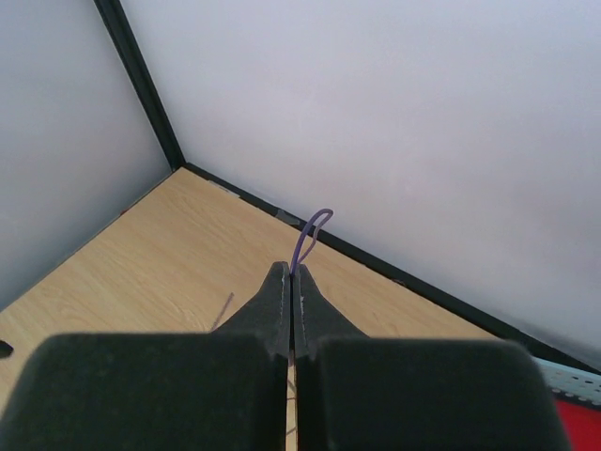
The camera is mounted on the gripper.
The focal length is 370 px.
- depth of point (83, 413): 2.9 cm
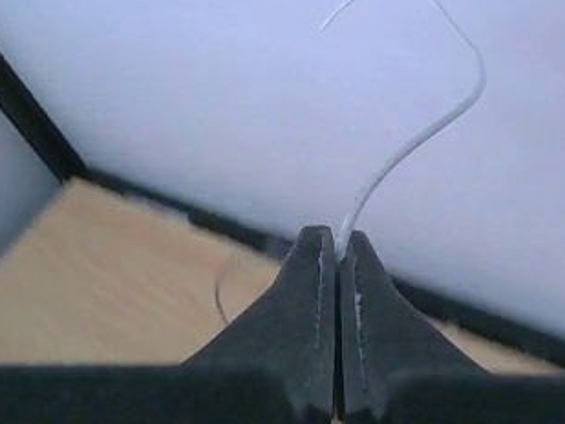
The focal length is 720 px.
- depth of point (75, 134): 83.7 cm
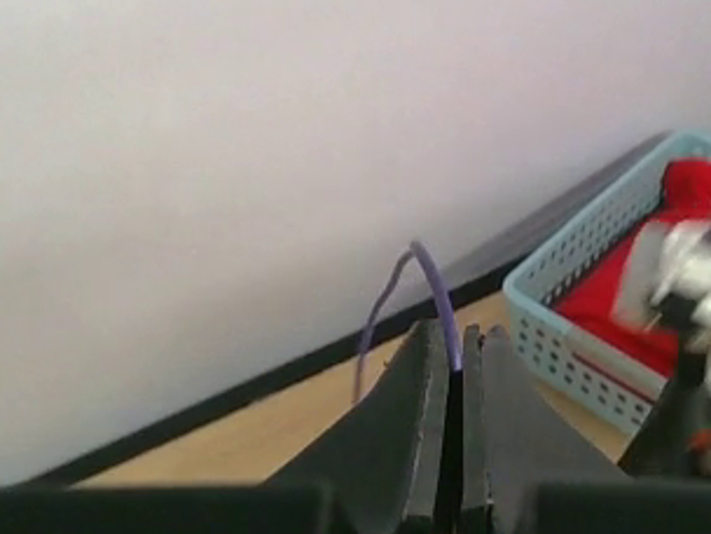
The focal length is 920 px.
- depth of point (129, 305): 63.1 cm
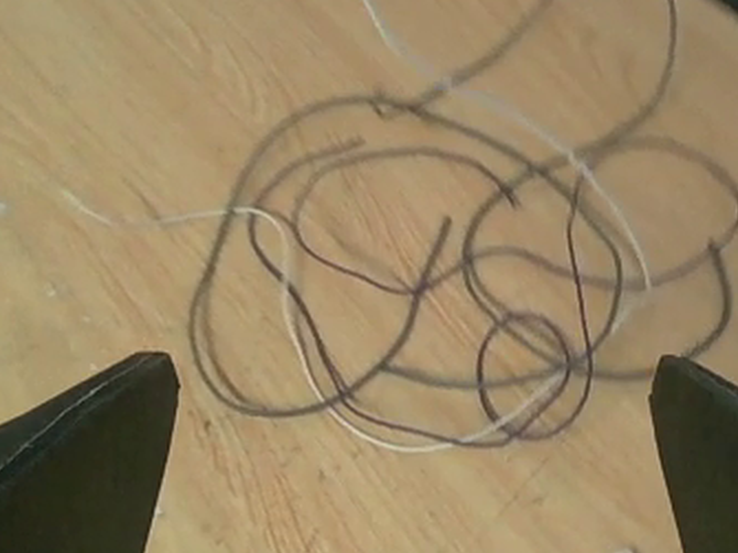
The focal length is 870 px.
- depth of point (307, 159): 46.7 cm
